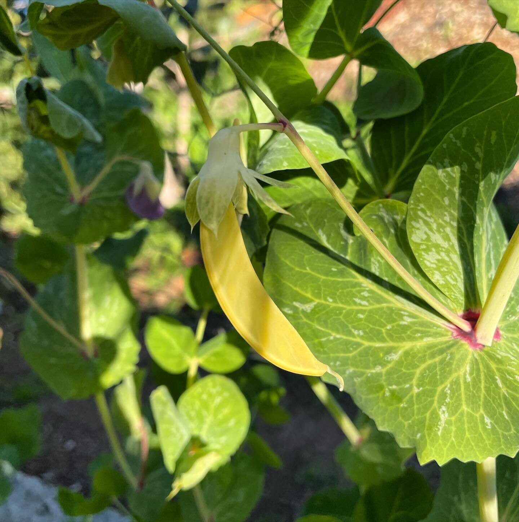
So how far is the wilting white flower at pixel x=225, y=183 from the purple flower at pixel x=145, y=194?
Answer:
13.0 centimetres
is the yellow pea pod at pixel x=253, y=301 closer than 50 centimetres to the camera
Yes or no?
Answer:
Yes
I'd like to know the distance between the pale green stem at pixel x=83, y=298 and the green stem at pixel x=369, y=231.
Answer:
18.9 centimetres
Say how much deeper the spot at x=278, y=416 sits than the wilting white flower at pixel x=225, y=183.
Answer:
23.6 centimetres
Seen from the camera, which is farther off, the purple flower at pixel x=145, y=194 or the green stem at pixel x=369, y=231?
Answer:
The purple flower
